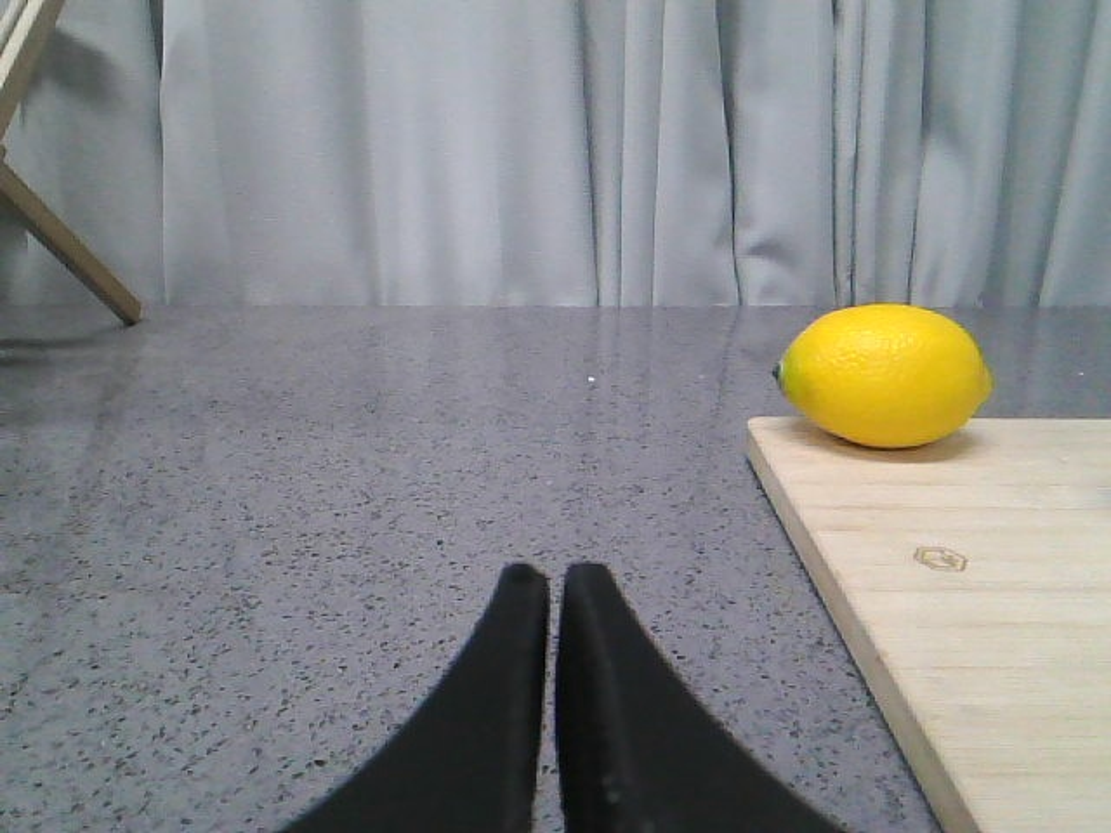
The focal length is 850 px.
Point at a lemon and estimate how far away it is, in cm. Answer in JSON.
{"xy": [886, 373], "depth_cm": 36.5}
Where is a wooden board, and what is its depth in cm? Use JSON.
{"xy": [955, 554], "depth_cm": 30.4}
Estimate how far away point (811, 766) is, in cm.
23.5
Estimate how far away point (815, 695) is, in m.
0.262
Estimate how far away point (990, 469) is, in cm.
37.4
